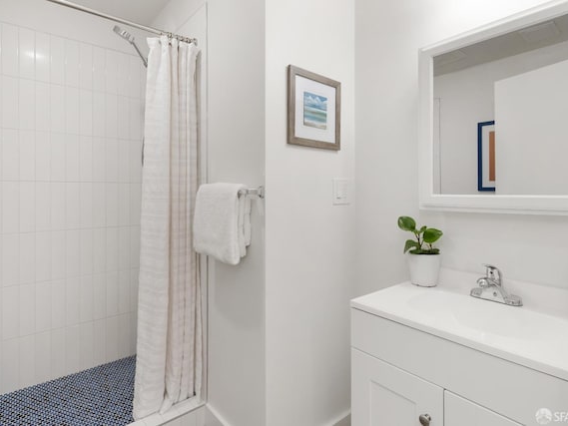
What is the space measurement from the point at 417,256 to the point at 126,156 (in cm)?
200

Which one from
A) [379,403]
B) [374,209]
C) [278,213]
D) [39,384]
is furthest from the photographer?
[39,384]

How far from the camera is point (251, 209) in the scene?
54.2 inches

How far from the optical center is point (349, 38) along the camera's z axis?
162 centimetres

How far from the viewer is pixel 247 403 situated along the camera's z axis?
4.62 ft

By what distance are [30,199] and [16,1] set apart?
44.7 inches

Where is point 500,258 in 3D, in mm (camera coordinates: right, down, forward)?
(774, 164, 1162)

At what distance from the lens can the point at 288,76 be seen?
1.33 m

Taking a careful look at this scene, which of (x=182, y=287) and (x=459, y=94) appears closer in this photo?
(x=459, y=94)

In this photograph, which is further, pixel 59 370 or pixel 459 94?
pixel 59 370

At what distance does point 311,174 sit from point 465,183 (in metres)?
0.61

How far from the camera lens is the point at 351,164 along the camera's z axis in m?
1.64

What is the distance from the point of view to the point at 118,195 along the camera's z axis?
2259 millimetres

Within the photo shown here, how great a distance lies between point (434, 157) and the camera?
1.30m

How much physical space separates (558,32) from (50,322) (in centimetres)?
281

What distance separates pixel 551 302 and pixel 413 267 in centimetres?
43

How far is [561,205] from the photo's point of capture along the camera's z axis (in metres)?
0.99

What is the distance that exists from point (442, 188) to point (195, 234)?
108cm

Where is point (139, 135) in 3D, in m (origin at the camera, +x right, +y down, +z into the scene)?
(-1.05, -0.56, 2.34)

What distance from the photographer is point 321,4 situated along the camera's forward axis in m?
1.48

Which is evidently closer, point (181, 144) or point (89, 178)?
point (181, 144)

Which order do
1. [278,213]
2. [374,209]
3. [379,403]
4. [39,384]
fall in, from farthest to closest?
[39,384], [374,209], [278,213], [379,403]

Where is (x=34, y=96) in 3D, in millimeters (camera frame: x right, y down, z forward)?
(-1492, -698, 1936)
